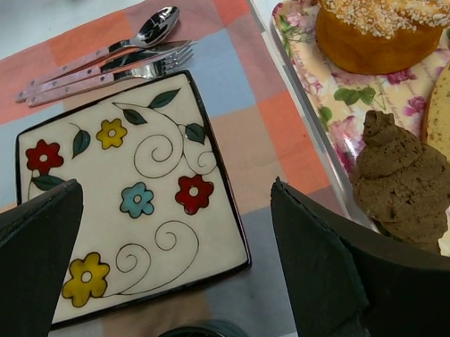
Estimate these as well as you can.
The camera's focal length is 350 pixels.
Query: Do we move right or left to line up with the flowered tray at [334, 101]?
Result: right
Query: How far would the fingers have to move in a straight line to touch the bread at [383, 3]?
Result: 9.6 inches
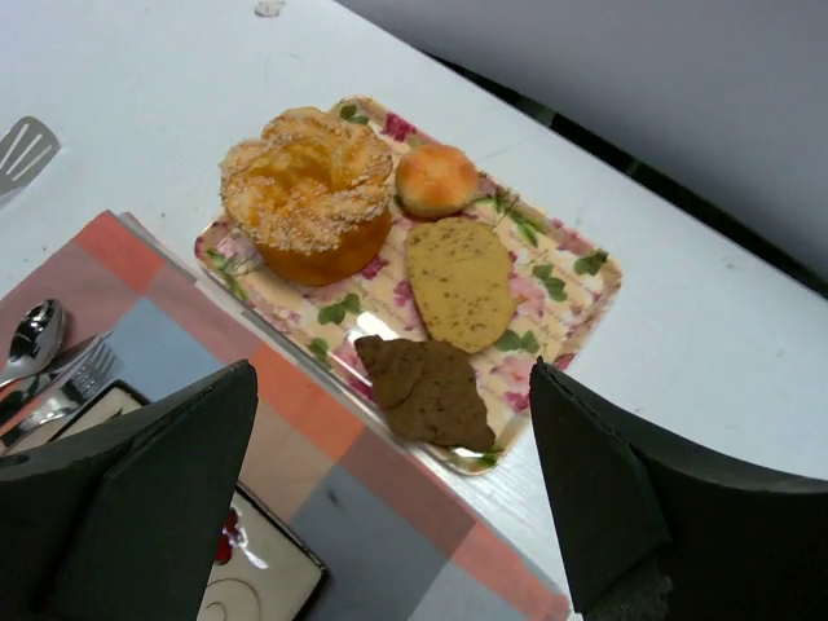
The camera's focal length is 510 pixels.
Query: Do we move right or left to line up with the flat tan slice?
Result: right
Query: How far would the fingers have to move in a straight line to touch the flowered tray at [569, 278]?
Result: 11.9 inches
